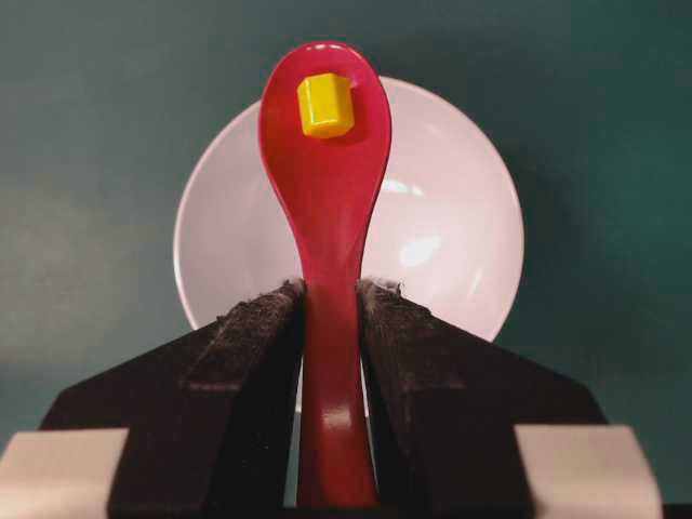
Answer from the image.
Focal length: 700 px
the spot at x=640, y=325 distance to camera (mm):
354
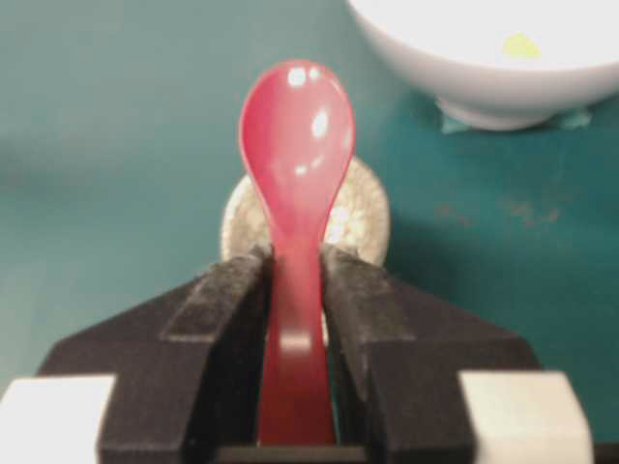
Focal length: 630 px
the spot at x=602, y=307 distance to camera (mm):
235
